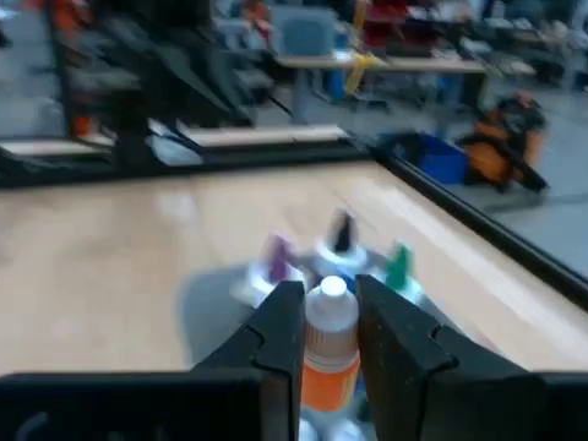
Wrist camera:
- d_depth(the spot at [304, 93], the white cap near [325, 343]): 242.7 cm
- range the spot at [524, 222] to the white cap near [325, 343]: 260.5 cm
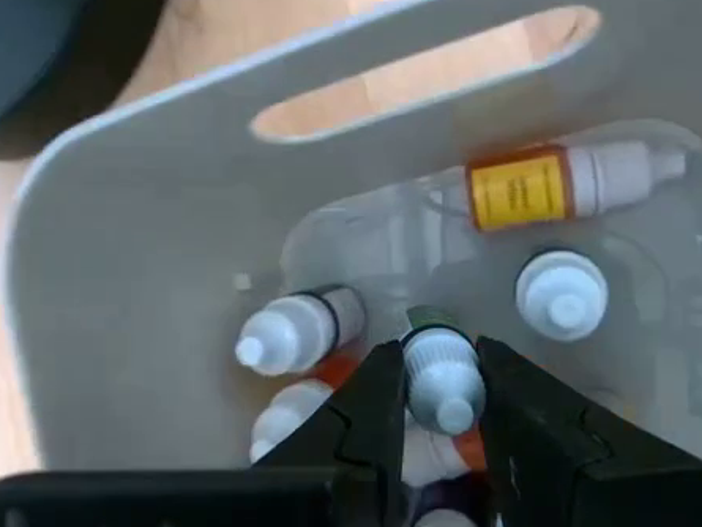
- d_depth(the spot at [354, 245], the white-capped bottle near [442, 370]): 3.9 cm
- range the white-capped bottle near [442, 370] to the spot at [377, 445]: 2.7 cm
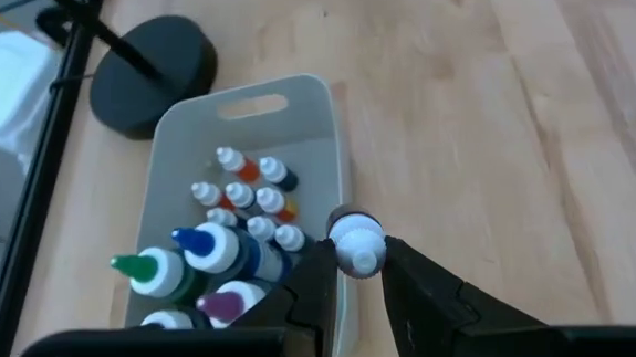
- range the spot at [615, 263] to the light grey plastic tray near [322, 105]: 21.8 cm
